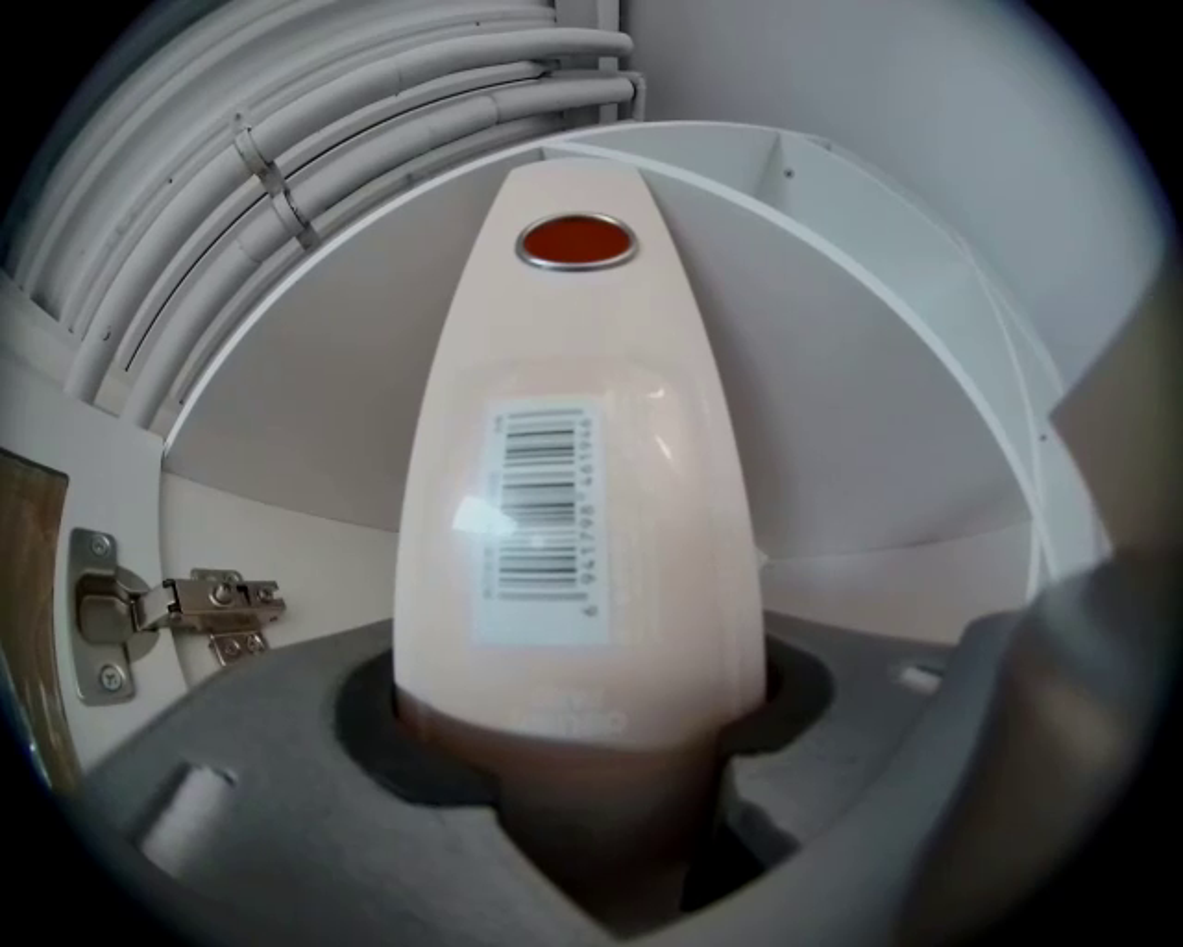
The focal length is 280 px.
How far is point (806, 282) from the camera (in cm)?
9.9
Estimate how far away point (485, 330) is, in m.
0.095
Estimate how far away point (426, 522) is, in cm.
7.2
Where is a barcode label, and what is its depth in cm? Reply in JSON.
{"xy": [540, 561], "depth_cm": 6.7}
